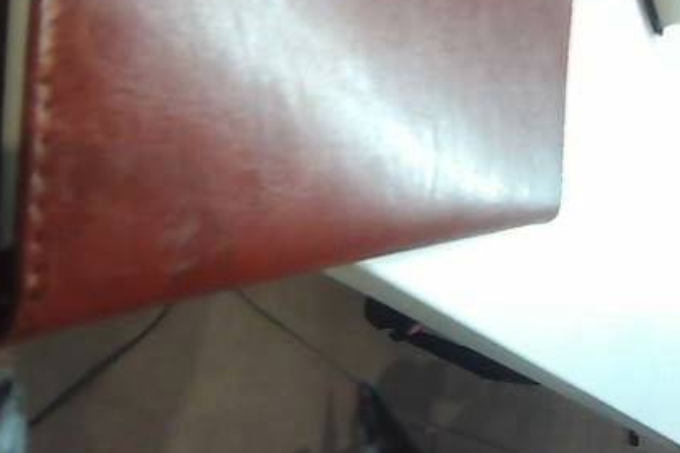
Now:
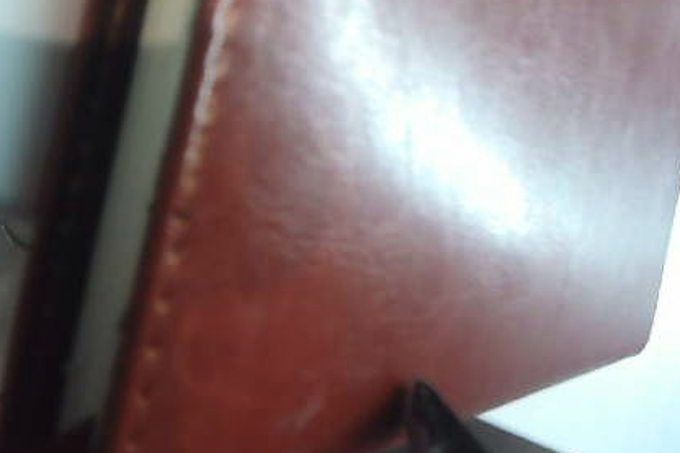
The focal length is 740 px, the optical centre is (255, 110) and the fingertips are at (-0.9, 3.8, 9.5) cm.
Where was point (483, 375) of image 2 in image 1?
[359, 218]
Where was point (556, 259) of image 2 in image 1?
[420, 126]
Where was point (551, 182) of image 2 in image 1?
[400, 60]
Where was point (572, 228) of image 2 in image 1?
[434, 100]
